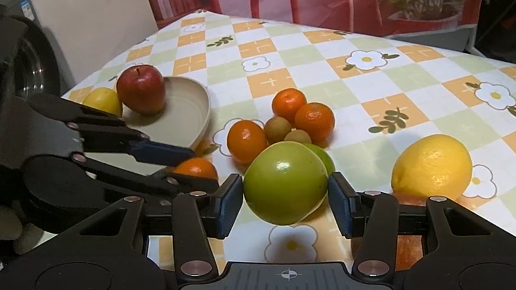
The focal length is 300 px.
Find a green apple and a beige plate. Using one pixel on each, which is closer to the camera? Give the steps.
Green apple: at (286, 182), depth ≈ 13.5 cm
Beige plate: at (197, 109), depth ≈ 34.1 cm
Compare the depths: 13.5 < 34.1
Answer: green apple
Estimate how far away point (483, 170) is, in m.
0.225
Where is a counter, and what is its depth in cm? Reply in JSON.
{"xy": [420, 85], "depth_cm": 33.9}
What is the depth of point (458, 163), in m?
0.182
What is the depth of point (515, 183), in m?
0.204
